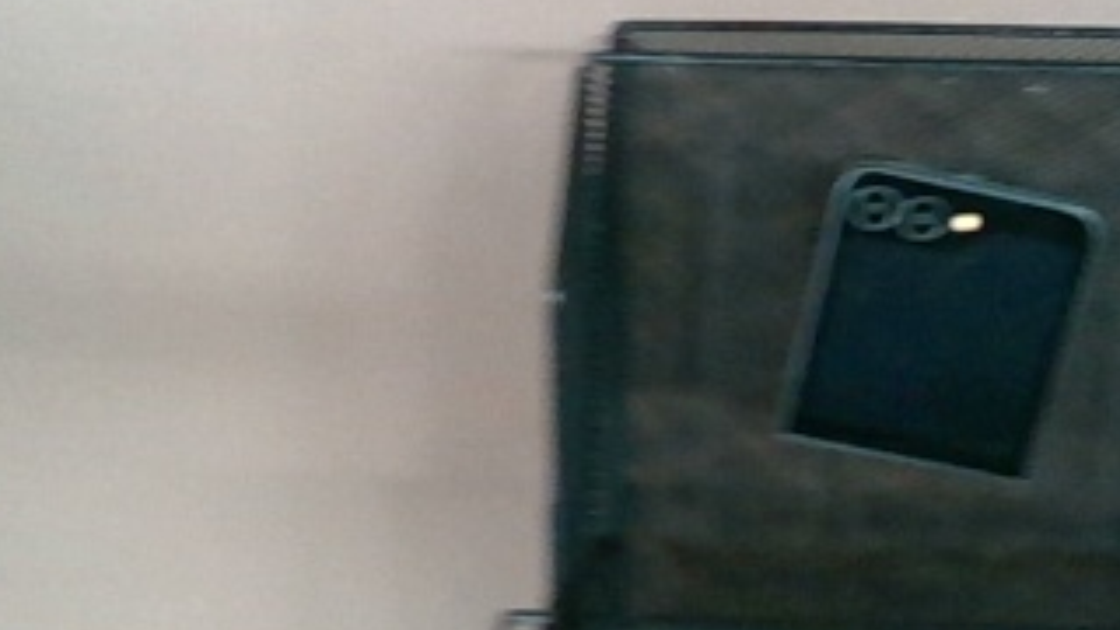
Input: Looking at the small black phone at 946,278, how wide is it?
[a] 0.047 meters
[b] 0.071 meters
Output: [b] 0.071 meters
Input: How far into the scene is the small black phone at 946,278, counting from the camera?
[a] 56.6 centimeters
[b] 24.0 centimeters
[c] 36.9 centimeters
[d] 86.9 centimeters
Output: [c] 36.9 centimeters
